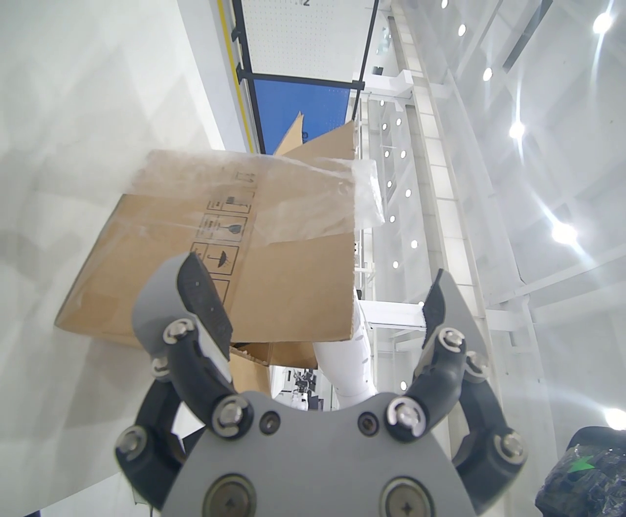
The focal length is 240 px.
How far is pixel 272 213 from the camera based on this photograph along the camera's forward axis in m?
0.22

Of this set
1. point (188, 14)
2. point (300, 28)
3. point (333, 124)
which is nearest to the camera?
point (188, 14)

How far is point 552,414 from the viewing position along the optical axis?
3.54 meters

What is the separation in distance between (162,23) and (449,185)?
694.3 centimetres

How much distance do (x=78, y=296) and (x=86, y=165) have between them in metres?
0.13

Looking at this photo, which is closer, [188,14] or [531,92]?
[188,14]

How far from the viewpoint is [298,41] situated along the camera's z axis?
1830 mm

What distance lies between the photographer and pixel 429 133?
20.356ft

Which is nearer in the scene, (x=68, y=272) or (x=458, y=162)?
(x=68, y=272)

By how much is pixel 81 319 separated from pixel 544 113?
21.104ft

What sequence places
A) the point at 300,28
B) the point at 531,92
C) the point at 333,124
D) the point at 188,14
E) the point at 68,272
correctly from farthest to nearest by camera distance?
the point at 531,92 > the point at 333,124 > the point at 300,28 > the point at 188,14 > the point at 68,272

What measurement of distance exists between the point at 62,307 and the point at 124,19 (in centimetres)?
30.6

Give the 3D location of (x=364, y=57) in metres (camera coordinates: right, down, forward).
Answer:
(0.378, -1.694, 1.894)

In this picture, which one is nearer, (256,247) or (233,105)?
(256,247)

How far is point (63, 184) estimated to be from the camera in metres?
0.19

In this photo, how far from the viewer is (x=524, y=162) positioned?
14.661 feet

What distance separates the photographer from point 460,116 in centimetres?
575.2

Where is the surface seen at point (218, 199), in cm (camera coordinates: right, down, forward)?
(-10.4, -6.1, 23.9)

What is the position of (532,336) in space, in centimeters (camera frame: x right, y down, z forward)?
(410.3, 151.4, 426.2)

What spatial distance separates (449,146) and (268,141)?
18.467 feet

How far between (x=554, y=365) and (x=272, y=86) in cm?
596.8

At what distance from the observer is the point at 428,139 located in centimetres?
616.3

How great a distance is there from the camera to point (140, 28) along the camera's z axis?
247mm
